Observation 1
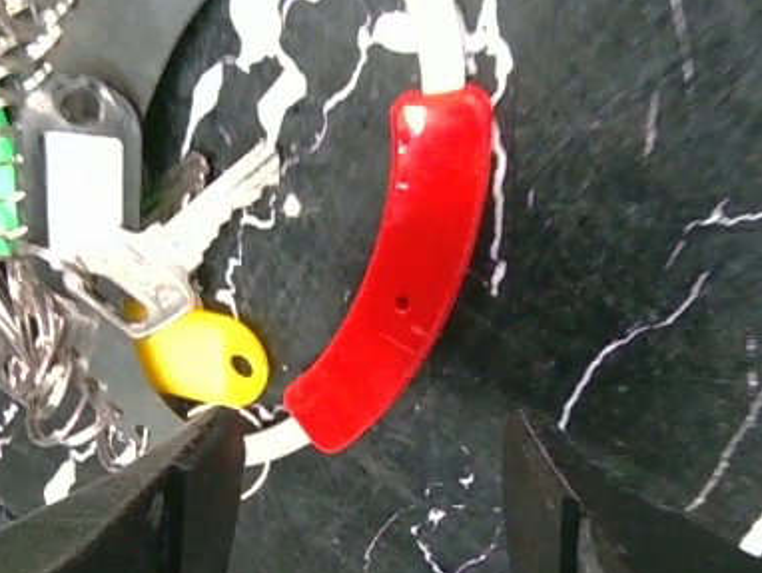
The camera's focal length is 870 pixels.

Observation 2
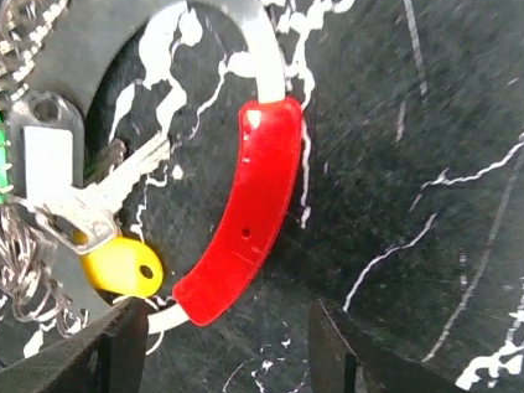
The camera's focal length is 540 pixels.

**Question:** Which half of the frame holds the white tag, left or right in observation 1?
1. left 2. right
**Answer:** 1

